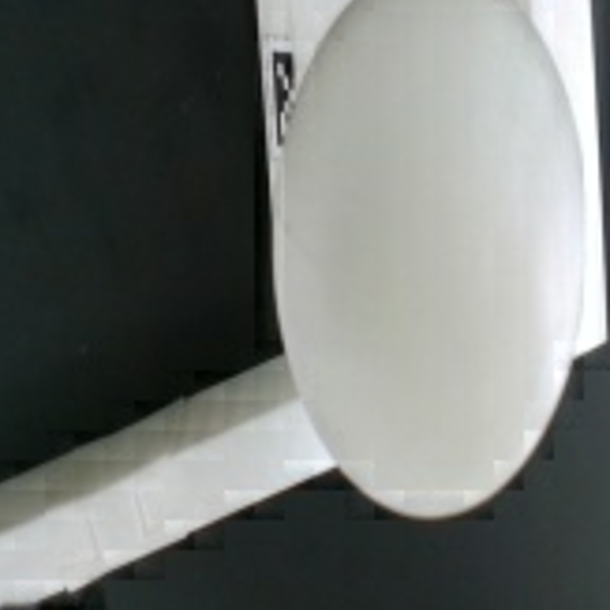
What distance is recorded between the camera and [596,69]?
0.756ft

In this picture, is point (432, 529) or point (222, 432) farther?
point (432, 529)

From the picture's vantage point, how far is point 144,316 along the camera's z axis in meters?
0.257

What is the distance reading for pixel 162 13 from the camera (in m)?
0.233

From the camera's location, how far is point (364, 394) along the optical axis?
104 millimetres

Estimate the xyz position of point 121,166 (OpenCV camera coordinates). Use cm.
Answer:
(-7.3, -3.1, 24.5)

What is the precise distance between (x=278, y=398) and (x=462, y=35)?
150 millimetres

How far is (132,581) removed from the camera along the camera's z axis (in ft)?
0.932

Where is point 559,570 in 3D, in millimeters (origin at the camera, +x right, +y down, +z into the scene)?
(123, 73, 278)

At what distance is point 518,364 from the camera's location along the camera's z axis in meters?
0.101

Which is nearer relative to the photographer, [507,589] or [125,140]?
[125,140]

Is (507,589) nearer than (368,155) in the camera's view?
No

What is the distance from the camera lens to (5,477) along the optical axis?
0.274 meters

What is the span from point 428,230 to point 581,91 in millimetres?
136

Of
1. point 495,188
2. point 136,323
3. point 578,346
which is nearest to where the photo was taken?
point 495,188

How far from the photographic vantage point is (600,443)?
0.264 m

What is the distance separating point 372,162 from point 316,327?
19 millimetres

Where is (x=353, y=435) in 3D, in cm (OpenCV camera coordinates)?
(0.9, 1.3, 10.7)

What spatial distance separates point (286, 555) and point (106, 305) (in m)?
0.102

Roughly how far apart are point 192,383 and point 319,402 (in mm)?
162

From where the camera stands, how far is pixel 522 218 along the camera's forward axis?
0.098 metres

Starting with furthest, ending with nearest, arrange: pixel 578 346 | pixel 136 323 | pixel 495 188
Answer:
pixel 136 323 > pixel 578 346 > pixel 495 188
